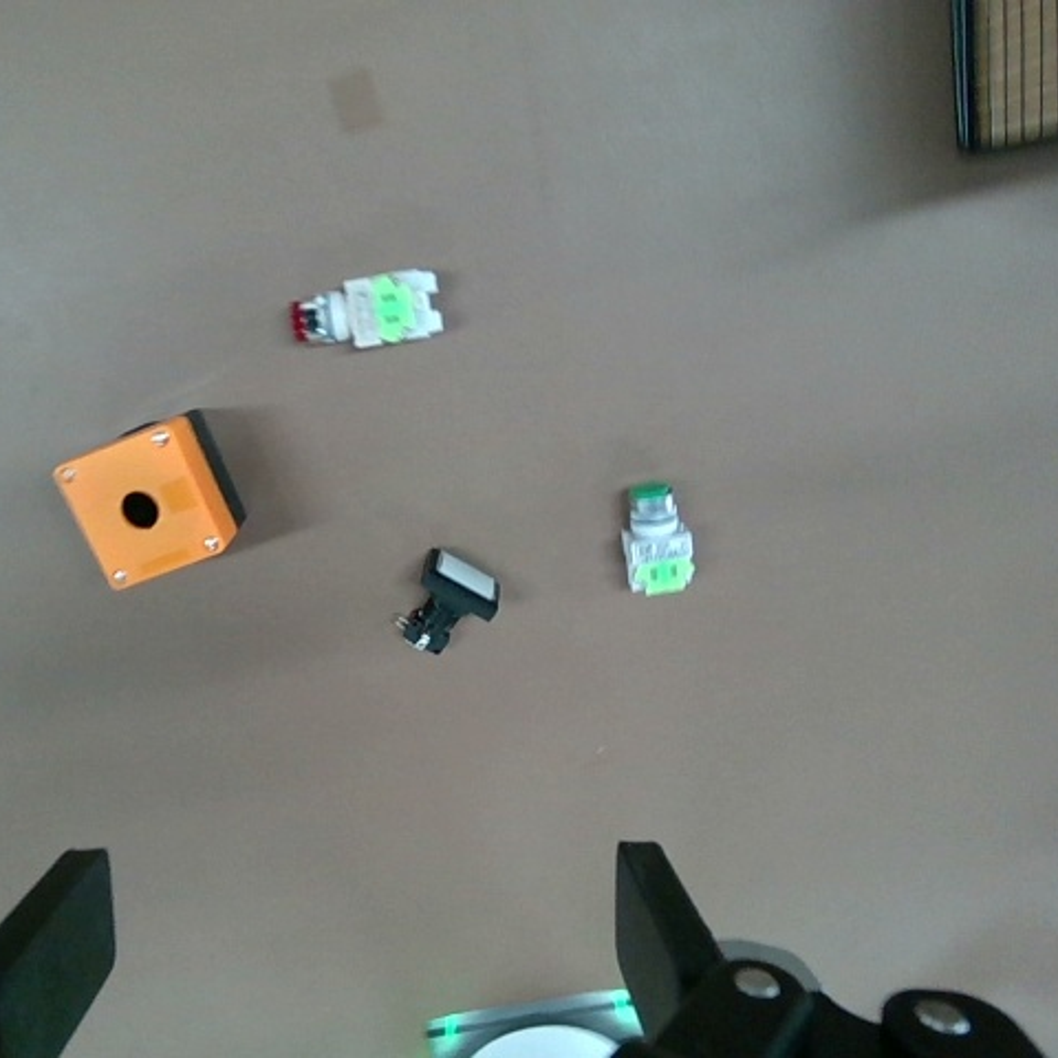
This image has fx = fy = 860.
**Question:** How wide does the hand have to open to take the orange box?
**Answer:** My estimate is 8.6 centimetres.

